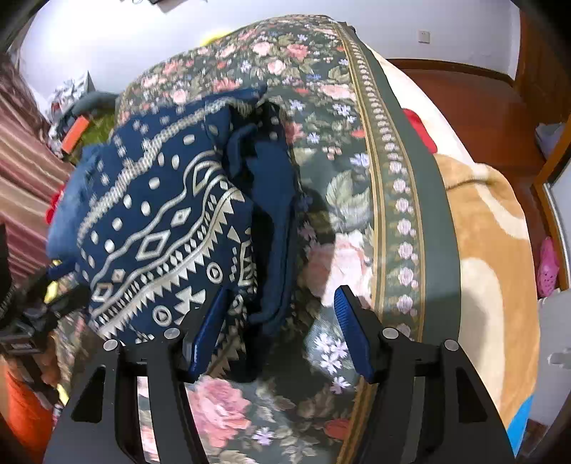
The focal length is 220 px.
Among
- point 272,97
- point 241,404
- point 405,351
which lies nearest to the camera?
point 405,351

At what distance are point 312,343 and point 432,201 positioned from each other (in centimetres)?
13.5

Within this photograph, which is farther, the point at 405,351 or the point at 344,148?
the point at 344,148

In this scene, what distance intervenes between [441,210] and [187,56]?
2.411 ft

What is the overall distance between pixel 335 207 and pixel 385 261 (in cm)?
6.1

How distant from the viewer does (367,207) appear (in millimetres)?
161

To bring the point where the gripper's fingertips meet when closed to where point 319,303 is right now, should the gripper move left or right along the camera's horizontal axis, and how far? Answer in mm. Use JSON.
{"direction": "right", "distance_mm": 28}

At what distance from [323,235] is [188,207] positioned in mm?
102

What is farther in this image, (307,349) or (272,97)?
(272,97)

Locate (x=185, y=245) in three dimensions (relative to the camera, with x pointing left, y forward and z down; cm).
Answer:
(5.7, 12.7, 0.6)

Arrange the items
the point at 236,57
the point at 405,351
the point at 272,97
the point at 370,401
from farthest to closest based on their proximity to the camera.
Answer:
1. the point at 236,57
2. the point at 272,97
3. the point at 370,401
4. the point at 405,351

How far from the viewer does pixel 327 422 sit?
0.106 meters

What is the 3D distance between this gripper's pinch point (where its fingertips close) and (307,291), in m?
0.035

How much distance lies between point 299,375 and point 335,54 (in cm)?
48.0

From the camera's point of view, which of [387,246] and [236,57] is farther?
[236,57]

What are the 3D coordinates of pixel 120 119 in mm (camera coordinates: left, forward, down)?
(469, 459, -347)

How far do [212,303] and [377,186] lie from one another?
148mm

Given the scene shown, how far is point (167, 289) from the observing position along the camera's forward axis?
120 mm

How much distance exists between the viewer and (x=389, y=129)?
0.634 feet

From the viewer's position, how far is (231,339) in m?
0.112

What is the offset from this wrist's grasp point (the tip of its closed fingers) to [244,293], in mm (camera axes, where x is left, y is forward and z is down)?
(21, -3, -3)

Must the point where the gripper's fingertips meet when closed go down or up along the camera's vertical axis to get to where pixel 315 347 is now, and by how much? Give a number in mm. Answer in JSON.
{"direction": "down", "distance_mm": 40}

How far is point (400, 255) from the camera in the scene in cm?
13.2

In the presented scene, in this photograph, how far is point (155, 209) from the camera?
12.8 centimetres

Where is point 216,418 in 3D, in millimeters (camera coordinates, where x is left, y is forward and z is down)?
(45, 116, 134)

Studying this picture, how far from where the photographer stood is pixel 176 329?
7.4 centimetres

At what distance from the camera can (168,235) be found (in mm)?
127
